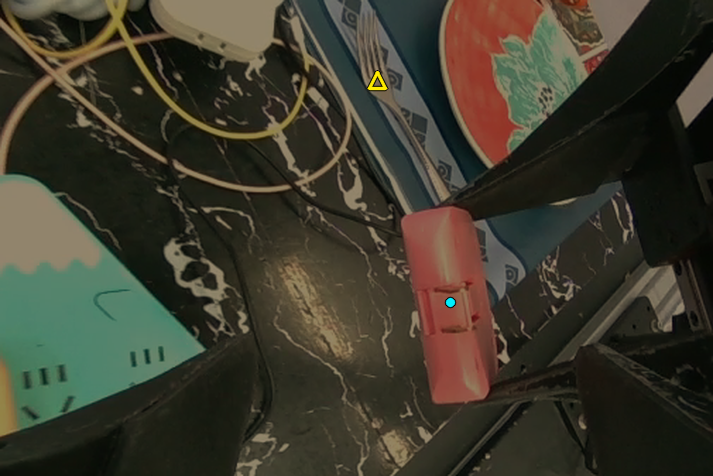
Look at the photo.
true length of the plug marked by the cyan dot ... 2.4 inches
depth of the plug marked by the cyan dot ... 6.8 inches
